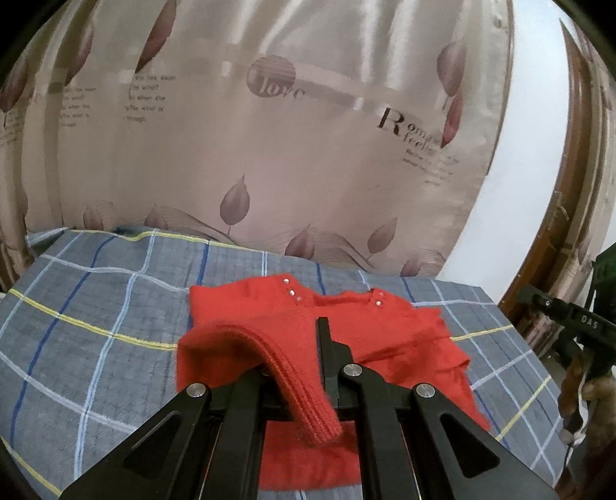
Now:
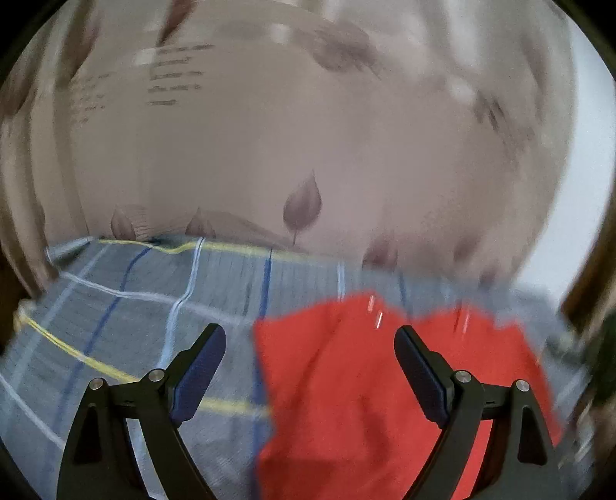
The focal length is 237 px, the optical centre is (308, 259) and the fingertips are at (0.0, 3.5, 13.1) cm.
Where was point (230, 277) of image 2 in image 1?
[176, 258]
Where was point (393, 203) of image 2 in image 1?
[308, 202]
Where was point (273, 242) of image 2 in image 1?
[212, 234]
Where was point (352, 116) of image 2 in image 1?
[276, 132]
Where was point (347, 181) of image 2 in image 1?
[270, 185]
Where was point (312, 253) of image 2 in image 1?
[243, 243]
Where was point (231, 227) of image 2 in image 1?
[179, 220]
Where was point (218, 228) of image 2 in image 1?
[169, 221]
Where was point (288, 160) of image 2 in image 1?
[224, 168]
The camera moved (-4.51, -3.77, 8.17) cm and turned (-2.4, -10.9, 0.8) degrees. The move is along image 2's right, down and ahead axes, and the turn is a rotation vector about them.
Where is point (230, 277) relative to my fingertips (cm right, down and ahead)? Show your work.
In image 1: (176, 258)
Lens distortion: significant, but it mostly cancels in the depth
With the camera's turn undone = (176, 258) rotated by (2.4, 10.9, -0.8) degrees = (230, 250)
Parallax in y = 250 − 277 = -27 px
Pixels from centre = 250 − 259 = -9 px
Depth = (focal length × move down − pixels from centre × move ahead) ÷ parallax = (237 × (-3.77) − (-9) × 8.17) ÷ (-27) = (-893.49 − (-73.53)) ÷ (-27) = -819.96 ÷ (-27) = 30.4 cm
Right of the camera ≈ -10.5 cm
Down from the camera ≈ 2.5 cm
From the fingertips = (right, down, depth) − fingertips = (-10.5, 2.5, 30.4) − (0.0, 3.5, 13.1) = (-10.5, -1.0, 17.3) cm
Between the fingers? no
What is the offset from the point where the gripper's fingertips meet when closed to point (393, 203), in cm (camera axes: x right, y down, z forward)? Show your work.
In image 1: (308, 202)
Lens distortion: too large to triangulate
Estimated depth ≈ 31.6 cm
Right of the camera ≈ 12.0 cm
Down from the camera ≈ -8.0 cm
From the fingertips = (right, down, depth) − fingertips = (12.0, -8.0, 31.6) − (0.0, 3.5, 13.1) = (12.0, -11.5, 18.5) cm
Between the fingers? no
